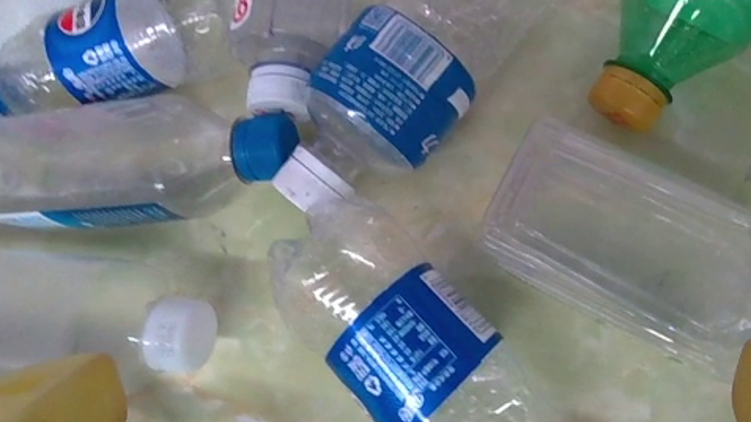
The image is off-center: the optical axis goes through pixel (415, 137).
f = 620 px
Please determine the vector pointing from the gripper's fingertips to the blue-labelled bottle, with components in metres along the camera axes (x right, y down, z forward).

(0.000, 0.042, 0.117)

